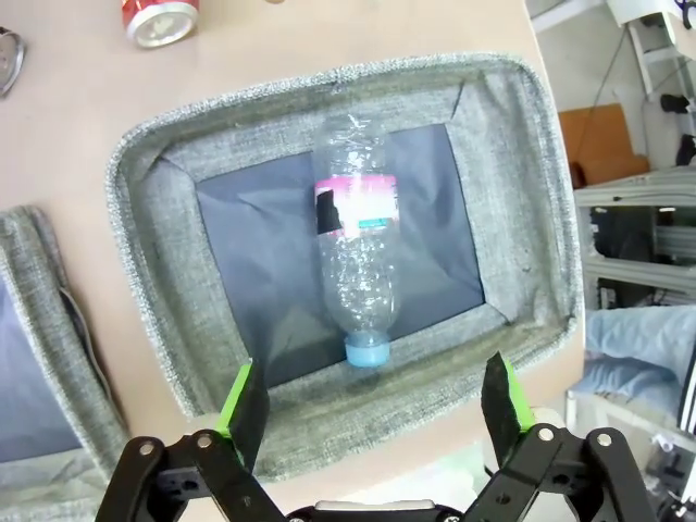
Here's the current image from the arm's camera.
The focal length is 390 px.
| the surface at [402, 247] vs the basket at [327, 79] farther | surface at [402, 247] |
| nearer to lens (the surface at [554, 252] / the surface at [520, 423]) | surface at [520, 423] |
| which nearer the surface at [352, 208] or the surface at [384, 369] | surface at [352, 208] |
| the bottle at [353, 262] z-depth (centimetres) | 26 |
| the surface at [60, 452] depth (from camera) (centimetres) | 24 |
